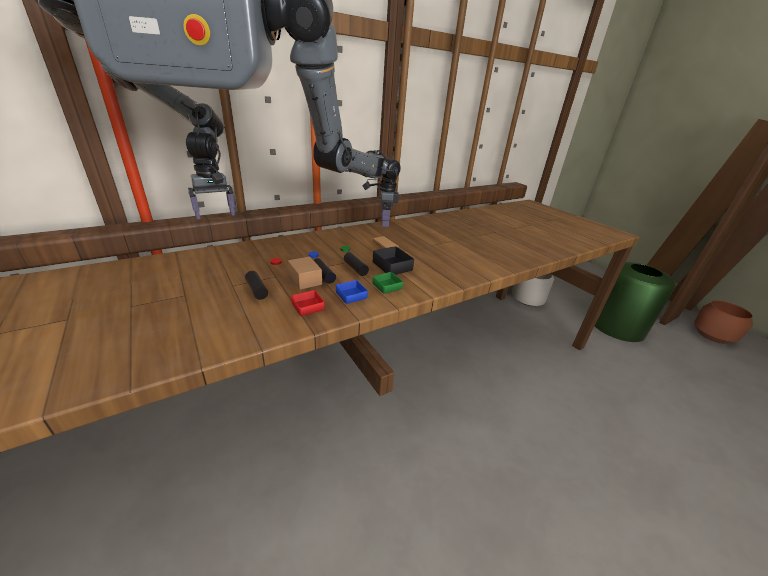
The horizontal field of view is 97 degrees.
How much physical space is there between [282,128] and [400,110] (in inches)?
22.70

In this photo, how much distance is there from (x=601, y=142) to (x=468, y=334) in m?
2.192

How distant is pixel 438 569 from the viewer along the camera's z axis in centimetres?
113.9

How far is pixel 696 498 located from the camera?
1.408 m

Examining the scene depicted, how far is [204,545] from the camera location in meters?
1.152

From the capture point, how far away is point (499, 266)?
1.386m

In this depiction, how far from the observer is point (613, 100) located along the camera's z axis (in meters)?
2.775

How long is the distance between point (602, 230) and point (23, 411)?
2.329 metres

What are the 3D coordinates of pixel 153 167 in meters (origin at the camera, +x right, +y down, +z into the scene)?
(-0.873, -0.457, 1.284)

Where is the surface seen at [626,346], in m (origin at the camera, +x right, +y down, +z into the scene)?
(1.620, 0.391, 2.263)

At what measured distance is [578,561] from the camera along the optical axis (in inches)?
46.72

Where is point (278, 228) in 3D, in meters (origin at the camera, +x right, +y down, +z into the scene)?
(-0.469, -0.264, 1.506)

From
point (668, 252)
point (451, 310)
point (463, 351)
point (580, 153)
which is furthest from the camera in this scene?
point (580, 153)

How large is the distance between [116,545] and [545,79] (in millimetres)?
3052

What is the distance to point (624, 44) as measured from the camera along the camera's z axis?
252.8cm

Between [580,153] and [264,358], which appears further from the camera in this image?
[580,153]

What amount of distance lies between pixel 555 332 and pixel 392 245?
1.537 m

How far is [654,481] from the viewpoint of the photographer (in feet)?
4.789

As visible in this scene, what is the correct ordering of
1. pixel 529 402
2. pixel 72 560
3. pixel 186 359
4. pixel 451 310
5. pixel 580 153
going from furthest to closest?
pixel 580 153, pixel 451 310, pixel 529 402, pixel 72 560, pixel 186 359

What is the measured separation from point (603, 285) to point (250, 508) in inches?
82.06

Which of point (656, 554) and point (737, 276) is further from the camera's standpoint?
point (737, 276)

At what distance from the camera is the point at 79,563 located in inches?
42.83

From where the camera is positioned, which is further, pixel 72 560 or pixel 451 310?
pixel 451 310
